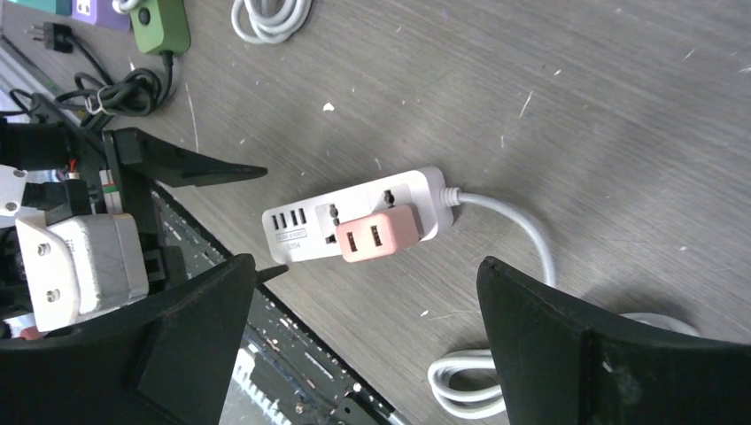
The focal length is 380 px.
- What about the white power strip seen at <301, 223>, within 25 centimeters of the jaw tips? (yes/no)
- Yes.
